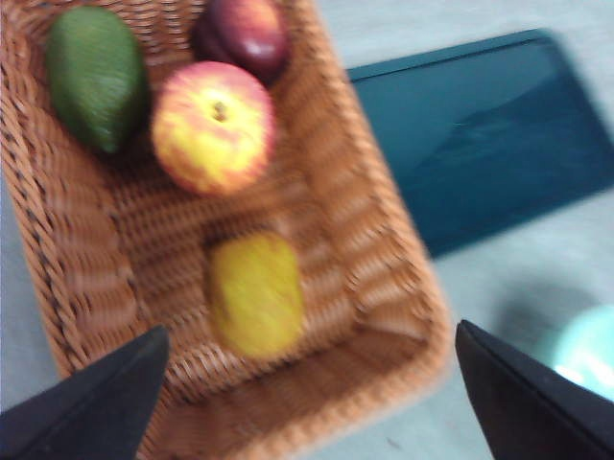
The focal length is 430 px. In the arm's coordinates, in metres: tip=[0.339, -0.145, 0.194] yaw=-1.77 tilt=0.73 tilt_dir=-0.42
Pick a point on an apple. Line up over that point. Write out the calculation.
Apple: pixel (214, 126)
Going straight down, the gripper lands at: (266, 364)
Gap right in the image ~ -0.039 m
Gap up in the image ~ 0.117 m
Image right, in the arm's axes = (cos(yaw), sin(yaw)) = (cos(-1.77), sin(-1.77)) = (-0.198, -0.980)
Image up, in the arm's axes = (-sin(yaw), cos(yaw)) = (0.980, -0.198)
Move = gap right * image right + gap up * image up = -0.039 * (-0.198, -0.980) + 0.117 * (0.980, -0.198) = (0.122, 0.015) m
Goal = tip + move = (0.339, -0.145) + (0.122, 0.015) = (0.461, -0.130) m
Distance to move = sqrt(0.122**2 + 0.015**2) = 0.123 m
Lined up before moving (within 0.02 m)? 0.123 >= 0.02, so no
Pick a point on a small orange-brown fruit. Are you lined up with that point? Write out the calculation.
Small orange-brown fruit: pixel (255, 292)
Going straight down, the gripper lands at: (266, 364)
Gap right in the image ~ -0.012 m
Gap up in the image ~ 0.034 m
Image right, in the arm's axes = (cos(yaw), sin(yaw)) = (cos(-1.77), sin(-1.77)) = (-0.198, -0.980)
Image up, in the arm's axes = (-sin(yaw), cos(yaw)) = (0.980, -0.198)
Move = gap right * image right + gap up * image up = -0.012 * (-0.198, -0.980) + 0.034 * (0.980, -0.198) = (0.036, 0.005) m
Goal = tip + move = (0.339, -0.145) + (0.036, 0.005) = (0.375, -0.140) m
Distance to move = sqrt(0.036**2 + 0.005**2) = 0.036 m
Lined up (within 0.02 m)? 0.036 >= 0.02, so no
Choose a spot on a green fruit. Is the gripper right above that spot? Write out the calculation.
Green fruit: pixel (95, 78)
Going straight down, the gripper lands at: (266, 364)
Gap right in the image ~ -0.104 m
Gap up in the image ~ 0.146 m
Image right, in the arm's axes = (cos(yaw), sin(yaw)) = (cos(-1.77), sin(-1.77)) = (-0.198, -0.980)
Image up, in the arm's axes = (-sin(yaw), cos(yaw)) = (0.980, -0.198)
Move = gap right * image right + gap up * image up = -0.104 * (-0.198, -0.980) + 0.146 * (0.980, -0.198) = (0.164, 0.073) m
Goal = tip + move = (0.339, -0.145) + (0.164, 0.073) = (0.503, -0.072) m
Distance to move = sqrt(0.164**2 + 0.073**2) = 0.180 m
Lined up (within 0.02 m)? 0.180 >= 0.02, so no
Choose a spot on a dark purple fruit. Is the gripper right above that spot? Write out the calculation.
Dark purple fruit: pixel (246, 34)
Going straight down, the gripper lands at: (266, 364)
Gap right in the image ~ -0.026 m
Gap up in the image ~ 0.184 m
Image right, in the arm's axes = (cos(yaw), sin(yaw)) = (cos(-1.77), sin(-1.77)) = (-0.198, -0.980)
Image up, in the arm's axes = (-sin(yaw), cos(yaw)) = (0.980, -0.198)
Move = gap right * image right + gap up * image up = -0.026 * (-0.198, -0.980) + 0.184 * (0.980, -0.198) = (0.185, -0.011) m
Goal = tip + move = (0.339, -0.145) + (0.185, -0.011) = (0.524, -0.156) m
Distance to move = sqrt(0.185**2 + (-0.011)**2) = 0.185 m
Lined up (within 0.02 m)? 0.185 >= 0.02, so no
